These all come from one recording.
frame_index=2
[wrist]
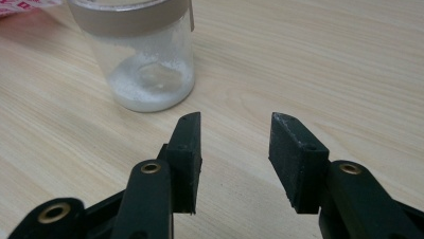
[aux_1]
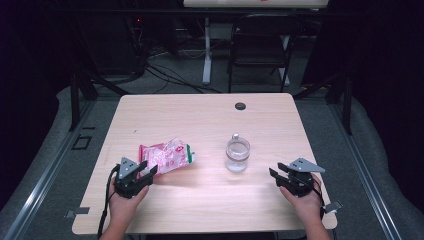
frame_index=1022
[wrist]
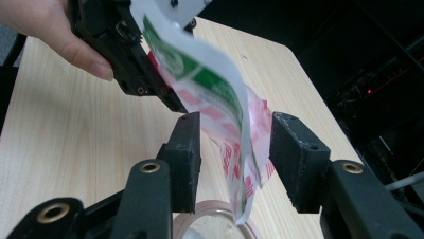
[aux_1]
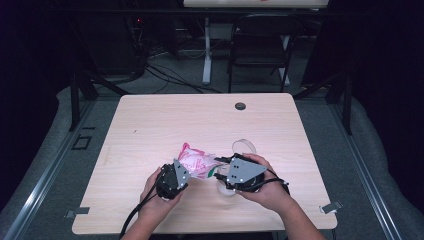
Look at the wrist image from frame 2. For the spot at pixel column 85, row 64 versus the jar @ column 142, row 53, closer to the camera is the jar @ column 142, row 53.
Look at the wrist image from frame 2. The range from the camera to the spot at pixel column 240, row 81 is 228mm.
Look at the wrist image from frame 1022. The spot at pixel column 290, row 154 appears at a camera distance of 81mm.
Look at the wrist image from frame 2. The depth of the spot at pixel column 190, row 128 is 85mm.
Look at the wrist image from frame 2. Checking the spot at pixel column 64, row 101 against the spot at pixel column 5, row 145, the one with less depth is the spot at pixel column 5, row 145.
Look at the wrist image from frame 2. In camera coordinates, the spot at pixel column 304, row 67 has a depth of 243mm.
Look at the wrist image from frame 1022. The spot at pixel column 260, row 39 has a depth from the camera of 623mm.
